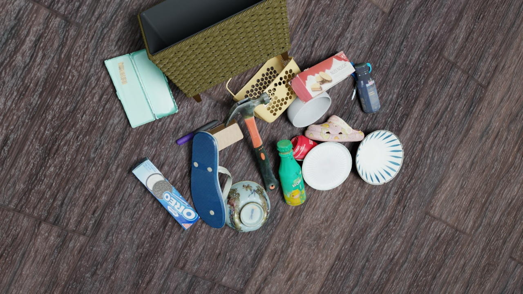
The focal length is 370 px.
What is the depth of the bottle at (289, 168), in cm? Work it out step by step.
Edge pixels: (283, 139), (297, 205)
Actual span ≈ 20.1 cm
Span in the image = sqrt((297 - 283)^2 + (205 - 139)^2) = 67 px
Depth = focal length * actual span / span in the image = 370 * 20.1 / 67 = 111.0 cm
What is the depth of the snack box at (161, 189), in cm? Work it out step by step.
Edge pixels: (137, 162), (193, 223)
Actual span ≈ 23.1 cm
Span in the image = sqrt((193 - 137)^2 + (223 - 162)^2) = 83 px
Depth = focal length * actual span / span in the image = 370 * 23.1 / 83 = 103.0 cm
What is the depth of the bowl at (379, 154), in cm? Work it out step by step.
Edge pixels: (378, 130), (378, 185)
Actual span ≈ 17.9 cm
Span in the image = 185 - 130 = 55 px
Depth = focal length * actual span / span in the image = 370 * 17.9 / 55 = 120.4 cm
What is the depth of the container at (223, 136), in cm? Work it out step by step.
Edge pixels: (215, 139), (239, 127)
Actual span ≈ 7.6 cm
Span in the image = sqrt((239 - 215)^2 + (139 - 127)^2) = 27 px
Depth = focal length * actual span / span in the image = 370 * 7.6 / 27 = 104.1 cm
